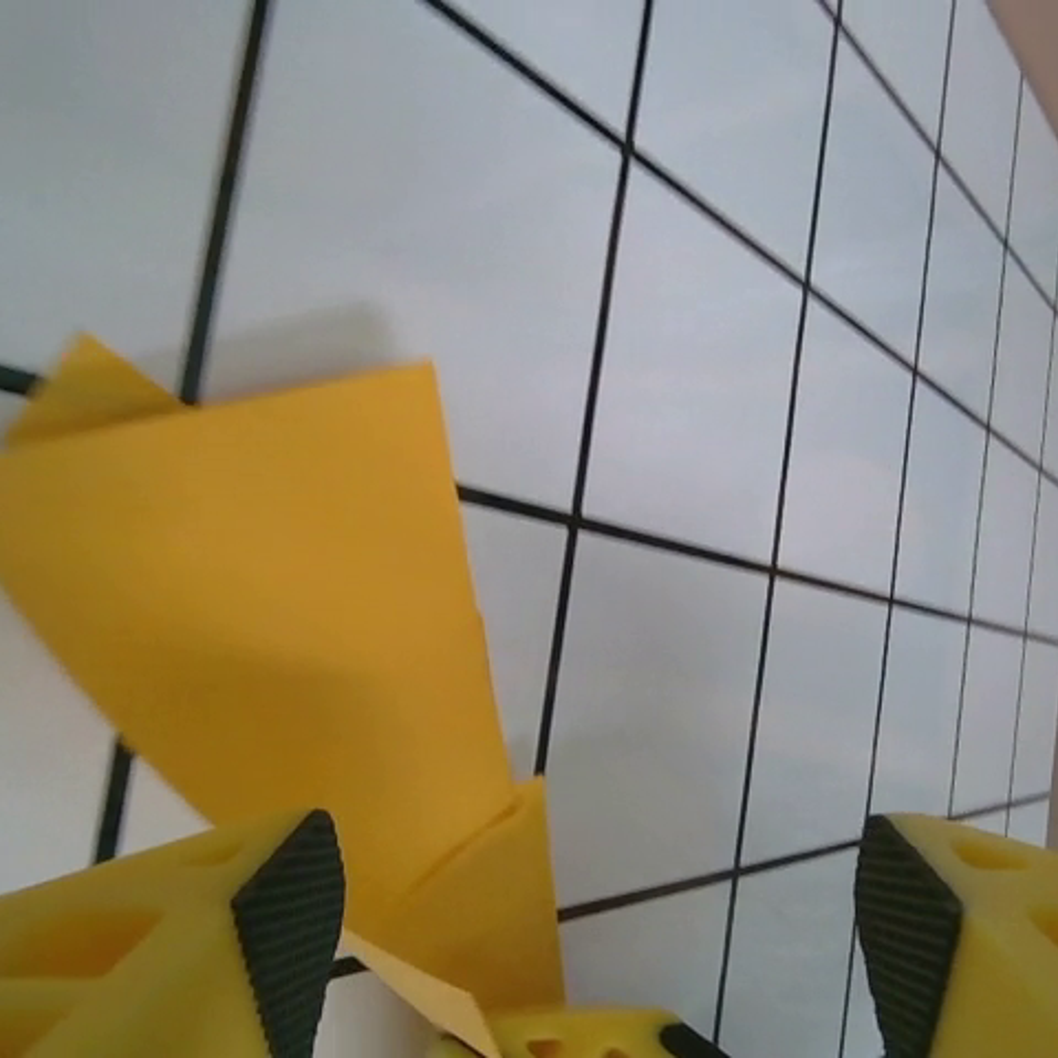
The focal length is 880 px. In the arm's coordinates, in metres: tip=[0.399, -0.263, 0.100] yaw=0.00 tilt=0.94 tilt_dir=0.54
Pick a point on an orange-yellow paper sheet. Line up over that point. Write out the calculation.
Orange-yellow paper sheet: pixel (241, 571)
Where the gripper would land: (209, 719)
Gap right in the image: about 0.005 m
Gap up in the image: about 0.026 m
Image right, in the arm's axes = (cos(yaw), sin(yaw)) = (cos(0.00), sin(0.00)) = (1.000, 0.000)
Image up, in the arm's axes = (-sin(yaw), cos(yaw)) = (0.000, 1.000)
Move = gap right * image right + gap up * image up = 0.005 * (1.000, 0.000) + 0.026 * (0.000, 1.000) = (0.005, 0.026) m
Goal = tip + move = (0.399, -0.263) + (0.005, 0.026) = (0.404, -0.237) m
Length of the move = sqrt(0.005^2 + 0.026^2) = 0.026 m
Already lined up (within 0.02 m)? 0.026 >= 0.02, so no
